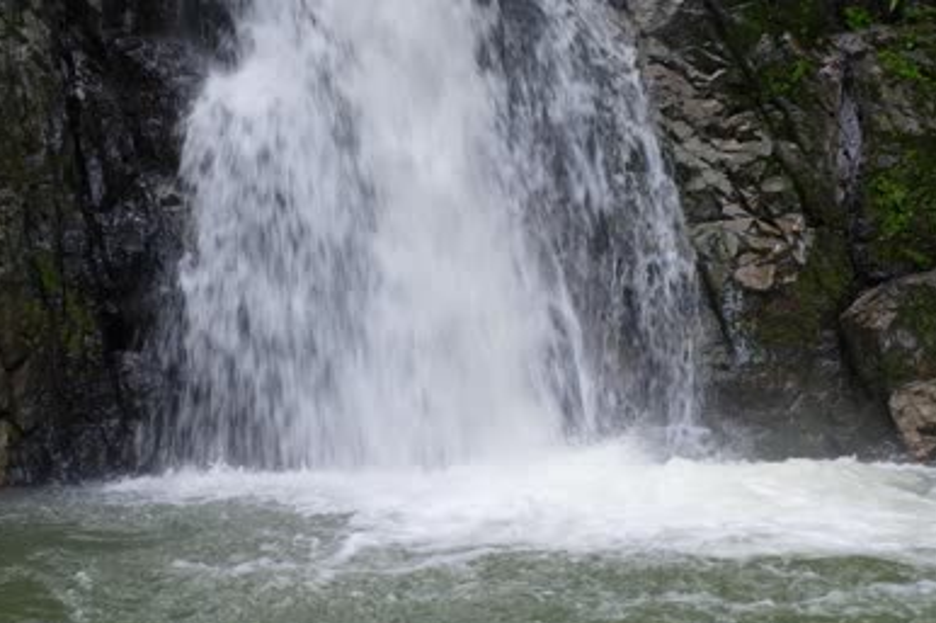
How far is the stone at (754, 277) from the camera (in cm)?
908.6
